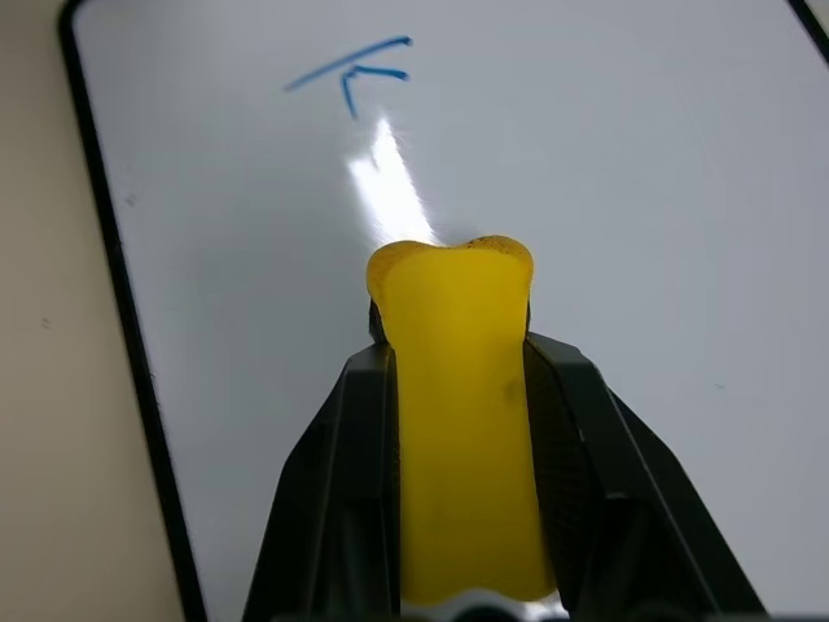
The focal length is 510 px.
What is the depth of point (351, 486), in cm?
6.1
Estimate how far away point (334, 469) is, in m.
0.063
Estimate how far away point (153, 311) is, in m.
0.154
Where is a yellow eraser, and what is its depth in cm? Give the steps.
Pixel: (460, 429)
Endpoints: (448, 248), (473, 589)
Size in pixels = √((473 − 448)² + (589 − 248)²) = 342 px
True size ≈ 5.8 cm
Depth = focal length × true size / size in pixels = 510 × 5.8 / 342 = 8.6 cm
